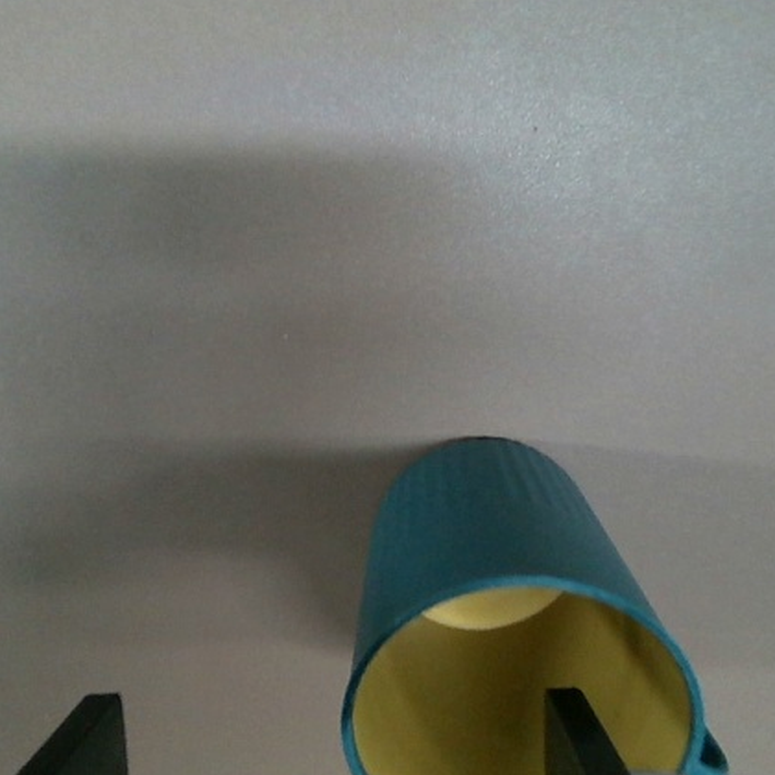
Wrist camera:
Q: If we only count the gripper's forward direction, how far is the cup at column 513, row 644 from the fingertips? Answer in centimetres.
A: 7.6
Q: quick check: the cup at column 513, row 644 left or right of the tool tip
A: right
